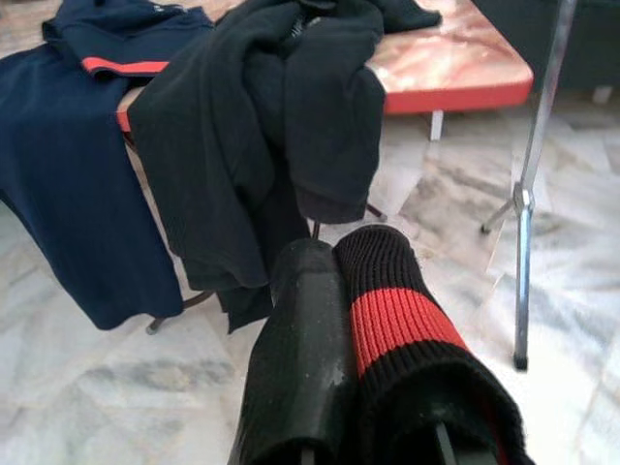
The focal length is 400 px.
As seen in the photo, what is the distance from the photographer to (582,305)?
942 millimetres

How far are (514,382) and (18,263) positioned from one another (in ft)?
4.823

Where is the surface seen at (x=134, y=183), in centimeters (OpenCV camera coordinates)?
(-17.4, -4.6, 37.9)

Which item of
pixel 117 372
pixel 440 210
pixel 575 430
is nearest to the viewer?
pixel 575 430

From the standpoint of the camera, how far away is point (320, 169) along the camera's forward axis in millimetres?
281

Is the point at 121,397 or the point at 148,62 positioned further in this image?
the point at 121,397

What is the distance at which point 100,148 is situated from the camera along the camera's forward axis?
0.353 meters

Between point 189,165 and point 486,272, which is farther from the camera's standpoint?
point 486,272

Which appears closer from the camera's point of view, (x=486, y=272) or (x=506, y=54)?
(x=506, y=54)

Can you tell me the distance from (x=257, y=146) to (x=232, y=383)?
0.735m

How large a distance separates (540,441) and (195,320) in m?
0.808

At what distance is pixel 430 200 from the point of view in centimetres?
130.6

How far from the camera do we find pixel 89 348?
990 millimetres

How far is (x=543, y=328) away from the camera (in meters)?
0.909

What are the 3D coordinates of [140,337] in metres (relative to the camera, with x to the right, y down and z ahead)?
(-0.441, 0.273, 0.997)

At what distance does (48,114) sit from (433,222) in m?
1.074

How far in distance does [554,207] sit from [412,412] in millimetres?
1353

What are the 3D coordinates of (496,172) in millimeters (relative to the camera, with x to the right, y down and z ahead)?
(646, -205, 1377)

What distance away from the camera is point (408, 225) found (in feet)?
4.022

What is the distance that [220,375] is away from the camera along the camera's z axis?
2.962 ft

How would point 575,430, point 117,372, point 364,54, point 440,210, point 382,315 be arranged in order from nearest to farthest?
point 382,315, point 364,54, point 575,430, point 117,372, point 440,210

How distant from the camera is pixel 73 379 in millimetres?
932

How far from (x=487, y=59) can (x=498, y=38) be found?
0.047m
